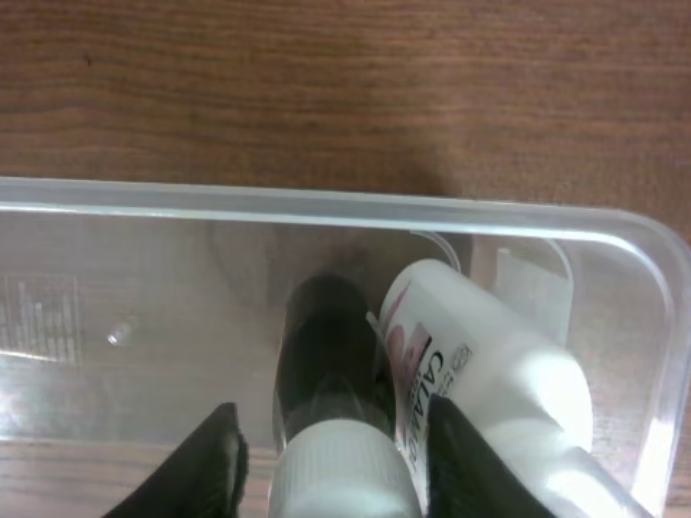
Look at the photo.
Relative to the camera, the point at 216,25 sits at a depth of 174 mm.
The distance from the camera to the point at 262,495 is 217 mm.
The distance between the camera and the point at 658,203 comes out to 196 mm.
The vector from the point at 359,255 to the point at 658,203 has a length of 123 mm.
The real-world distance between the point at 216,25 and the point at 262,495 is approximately 206 mm.
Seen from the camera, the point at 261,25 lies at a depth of 174 mm.
